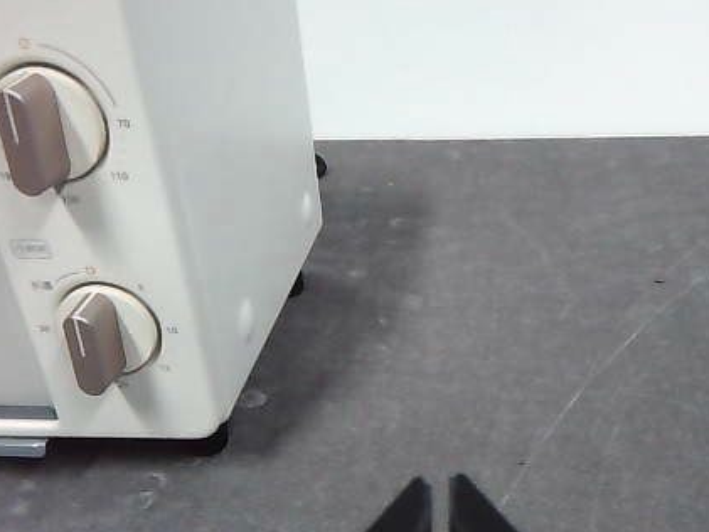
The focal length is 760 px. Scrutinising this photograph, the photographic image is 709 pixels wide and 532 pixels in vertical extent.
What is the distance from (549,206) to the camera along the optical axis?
552mm

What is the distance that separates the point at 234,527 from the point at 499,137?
1.632 feet

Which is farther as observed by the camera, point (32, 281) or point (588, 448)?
point (588, 448)

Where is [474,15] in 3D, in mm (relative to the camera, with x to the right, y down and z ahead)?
(103, -213, 658)

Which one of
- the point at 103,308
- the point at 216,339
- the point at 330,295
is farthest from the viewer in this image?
the point at 330,295

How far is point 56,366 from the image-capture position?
0.295m

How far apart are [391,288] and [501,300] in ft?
0.220

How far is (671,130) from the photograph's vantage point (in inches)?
26.55

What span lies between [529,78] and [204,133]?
45.8cm

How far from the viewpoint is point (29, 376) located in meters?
0.303

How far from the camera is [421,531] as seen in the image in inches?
3.86

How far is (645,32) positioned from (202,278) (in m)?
0.512

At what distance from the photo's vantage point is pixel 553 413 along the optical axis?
1.109 feet

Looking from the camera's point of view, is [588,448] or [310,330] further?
[310,330]

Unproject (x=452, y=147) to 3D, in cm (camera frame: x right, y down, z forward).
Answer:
(8.8, -10.7, 68.6)

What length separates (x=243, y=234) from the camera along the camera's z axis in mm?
323

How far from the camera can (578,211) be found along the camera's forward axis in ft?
1.779

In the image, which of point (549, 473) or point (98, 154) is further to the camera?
point (549, 473)

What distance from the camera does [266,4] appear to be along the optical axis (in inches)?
14.08

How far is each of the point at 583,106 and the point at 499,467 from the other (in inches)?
17.99

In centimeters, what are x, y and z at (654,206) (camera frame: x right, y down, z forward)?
(21.8, -4.4, 53.9)

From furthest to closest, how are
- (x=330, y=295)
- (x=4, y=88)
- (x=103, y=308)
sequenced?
1. (x=330, y=295)
2. (x=103, y=308)
3. (x=4, y=88)

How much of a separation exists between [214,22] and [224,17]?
1.1cm
